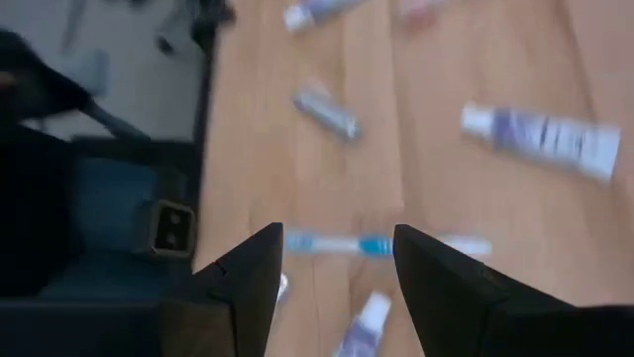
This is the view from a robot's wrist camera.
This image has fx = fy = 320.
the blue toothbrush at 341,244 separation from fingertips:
6 inches
